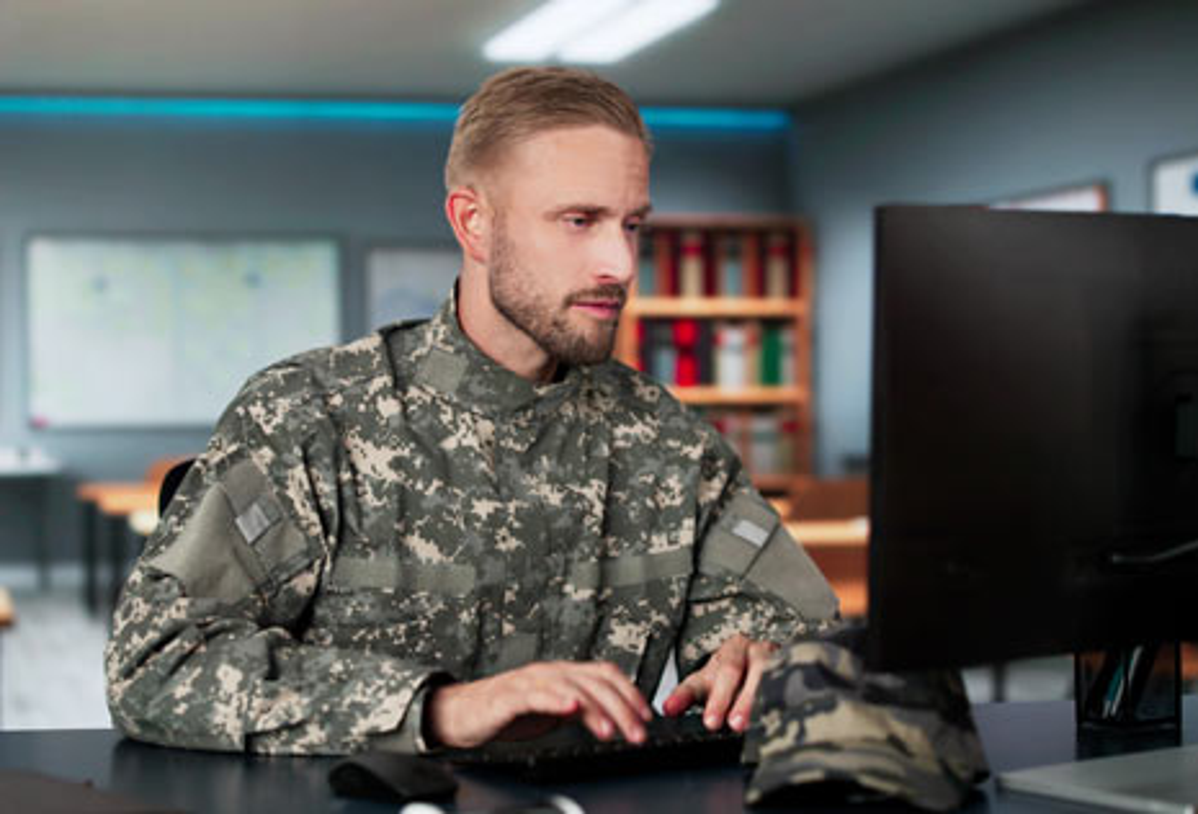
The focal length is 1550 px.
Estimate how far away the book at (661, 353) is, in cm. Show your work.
Edge pixels: (662, 321), (662, 384)
True span ≈ 32.0 cm
Span in pixels = 384 − 321 = 63 px
Distance from the camera = focal length × true span / span in pixels = 1550 × 32.0 / 63 = 787.3 cm
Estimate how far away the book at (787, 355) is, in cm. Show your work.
Edge pixels: (788, 324), (788, 385)
True span ≈ 32.4 cm
Span in pixels = 385 − 324 = 61 px
Distance from the camera = focal length × true span / span in pixels = 1550 × 32.4 / 61 = 823.3 cm
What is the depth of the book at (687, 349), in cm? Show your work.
Edge pixels: (686, 318), (685, 387)
True span ≈ 35.3 cm
Span in pixels = √((686 − 685)² + (387 − 318)²) = 69 px
Distance from the camera = focal length × true span / span in pixels = 1550 × 35.3 / 69 = 793.0 cm
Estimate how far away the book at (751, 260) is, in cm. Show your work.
Edge pixels: (751, 232), (753, 297)
True span ≈ 34.3 cm
Span in pixels = √((753 − 751)² + (297 − 232)²) = 65 px
Distance from the camera = focal length × true span / span in pixels = 1550 × 34.3 / 65 = 817.9 cm
